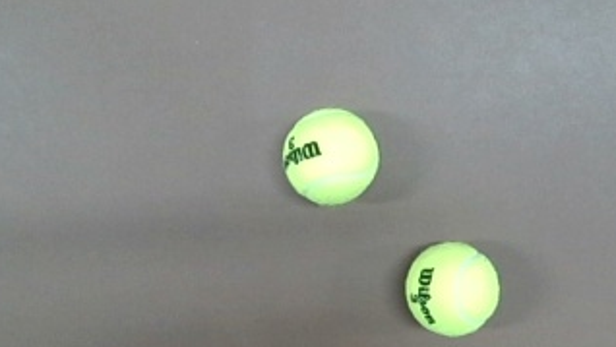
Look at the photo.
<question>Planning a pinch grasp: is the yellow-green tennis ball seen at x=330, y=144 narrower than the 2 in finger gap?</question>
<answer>No</answer>
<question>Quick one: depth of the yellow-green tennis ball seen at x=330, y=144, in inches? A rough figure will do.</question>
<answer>20</answer>
